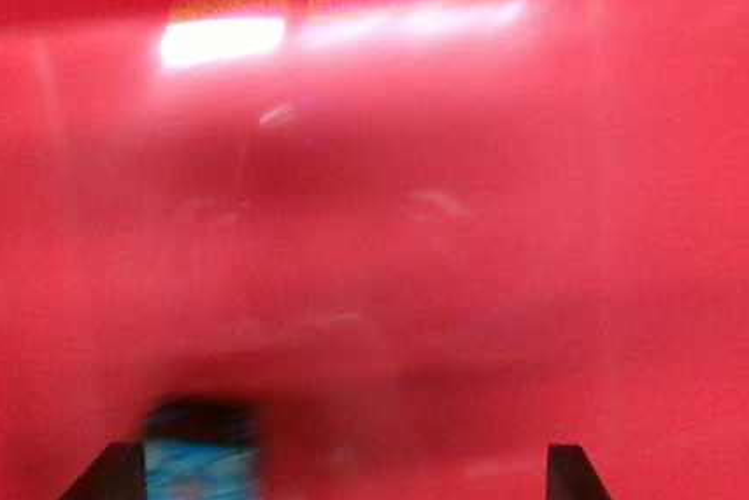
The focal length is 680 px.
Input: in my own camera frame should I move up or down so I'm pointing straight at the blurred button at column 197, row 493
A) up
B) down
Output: B) down
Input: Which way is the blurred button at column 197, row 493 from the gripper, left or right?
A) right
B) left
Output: B) left
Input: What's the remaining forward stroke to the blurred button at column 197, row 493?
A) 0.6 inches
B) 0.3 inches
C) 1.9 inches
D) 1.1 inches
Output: D) 1.1 inches
